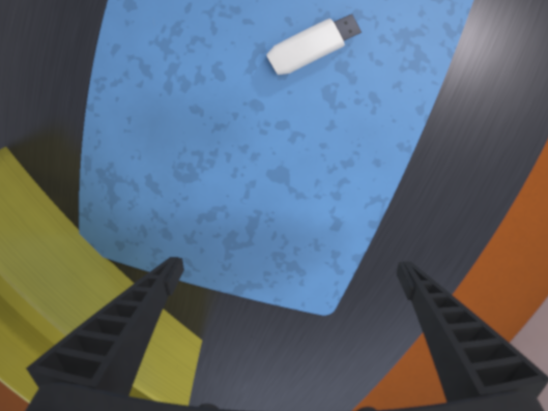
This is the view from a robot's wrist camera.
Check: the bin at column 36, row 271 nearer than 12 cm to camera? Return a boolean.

false

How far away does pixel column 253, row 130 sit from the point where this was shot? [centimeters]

Pixel column 253, row 130 sits about 19.4 cm away.

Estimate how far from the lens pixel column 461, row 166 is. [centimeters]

Approximately 20.2 cm.

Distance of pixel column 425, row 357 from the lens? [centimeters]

135.3 cm.

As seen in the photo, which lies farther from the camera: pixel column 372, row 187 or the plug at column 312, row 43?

Farther: pixel column 372, row 187

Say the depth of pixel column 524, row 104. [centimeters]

It's roughly 18.0 cm from the lens.

